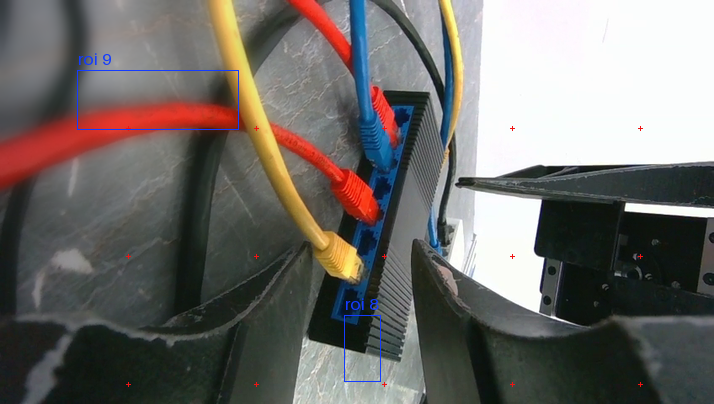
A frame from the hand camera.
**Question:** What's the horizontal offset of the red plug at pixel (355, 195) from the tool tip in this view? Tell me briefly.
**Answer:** Just about 0.1cm left.

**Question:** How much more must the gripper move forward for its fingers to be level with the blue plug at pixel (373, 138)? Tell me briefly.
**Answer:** Still 4.7cm.

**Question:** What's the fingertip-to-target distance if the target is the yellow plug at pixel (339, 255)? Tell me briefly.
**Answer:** The yellow plug at pixel (339, 255) is 1.1cm away.

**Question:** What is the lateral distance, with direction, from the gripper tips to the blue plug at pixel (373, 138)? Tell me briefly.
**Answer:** Approximately 0.7cm right.

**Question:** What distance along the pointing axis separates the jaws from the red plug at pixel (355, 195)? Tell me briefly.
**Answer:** Roughly 2.1cm.

